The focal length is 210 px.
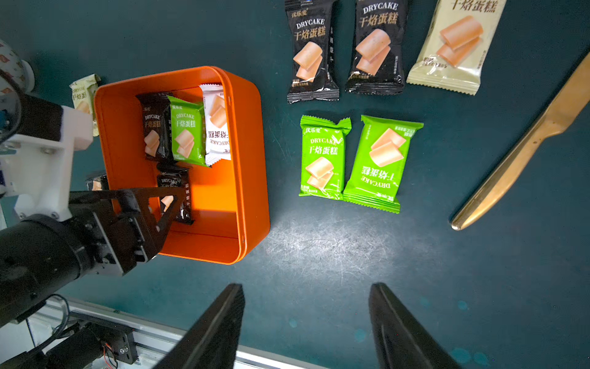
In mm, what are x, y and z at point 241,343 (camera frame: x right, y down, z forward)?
(-86, 228, 313)

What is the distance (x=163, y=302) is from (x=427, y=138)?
0.452 meters

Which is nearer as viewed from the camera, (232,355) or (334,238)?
(232,355)

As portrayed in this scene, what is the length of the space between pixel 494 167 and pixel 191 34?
351 millimetres

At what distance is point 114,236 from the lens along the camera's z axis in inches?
7.22

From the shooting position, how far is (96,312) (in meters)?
0.412

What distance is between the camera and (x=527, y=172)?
0.175 metres

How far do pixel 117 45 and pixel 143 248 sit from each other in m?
0.284

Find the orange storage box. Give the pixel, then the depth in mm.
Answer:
[252, 159], 221 mm

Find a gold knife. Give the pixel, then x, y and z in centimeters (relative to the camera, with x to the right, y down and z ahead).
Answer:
(523, 143), at (18.5, -2.9, 17.0)

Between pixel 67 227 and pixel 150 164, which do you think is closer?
pixel 67 227

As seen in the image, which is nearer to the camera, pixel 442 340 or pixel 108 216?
pixel 108 216

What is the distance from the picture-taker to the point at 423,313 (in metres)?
0.221

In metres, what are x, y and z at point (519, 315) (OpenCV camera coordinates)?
(0.207, 0.116, 0.193)

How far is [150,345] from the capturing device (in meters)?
0.377

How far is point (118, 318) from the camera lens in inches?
15.55

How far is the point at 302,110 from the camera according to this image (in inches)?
8.95

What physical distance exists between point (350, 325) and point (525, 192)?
216 millimetres

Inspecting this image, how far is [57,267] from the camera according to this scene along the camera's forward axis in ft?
0.512
